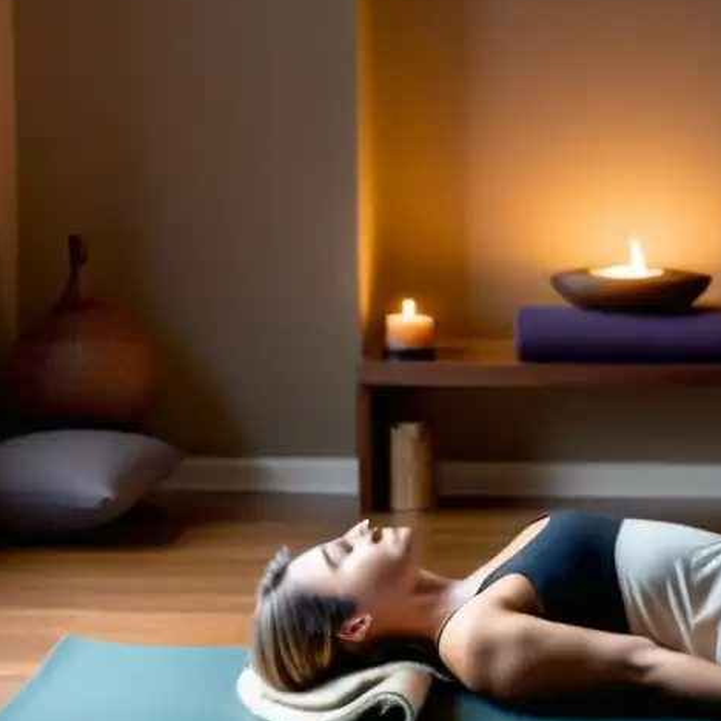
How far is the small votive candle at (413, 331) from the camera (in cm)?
494.5
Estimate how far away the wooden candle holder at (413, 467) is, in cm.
500.4
